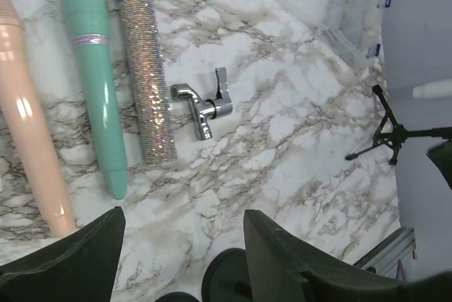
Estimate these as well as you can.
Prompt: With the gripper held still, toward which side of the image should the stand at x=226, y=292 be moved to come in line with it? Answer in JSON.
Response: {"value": "left"}

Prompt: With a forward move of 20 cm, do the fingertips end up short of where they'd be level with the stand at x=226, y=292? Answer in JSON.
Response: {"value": false}

